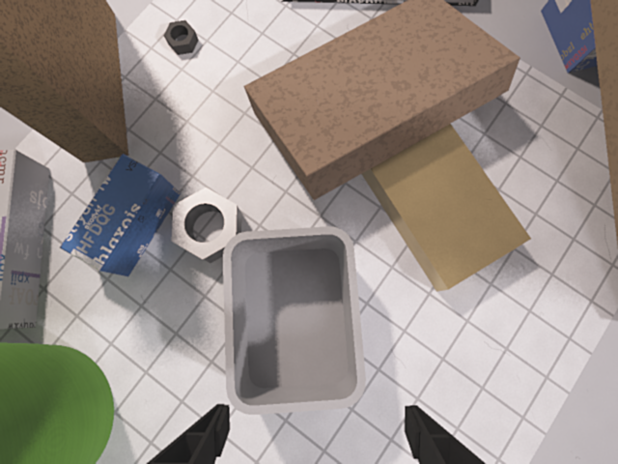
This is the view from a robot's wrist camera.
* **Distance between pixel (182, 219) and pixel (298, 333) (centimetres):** 9.9cm
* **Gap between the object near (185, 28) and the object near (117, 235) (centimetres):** 9.1cm
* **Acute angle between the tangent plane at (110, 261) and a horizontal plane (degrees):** 89°
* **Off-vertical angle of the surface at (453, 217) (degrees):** 90°
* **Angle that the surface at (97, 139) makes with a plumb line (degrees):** 0°
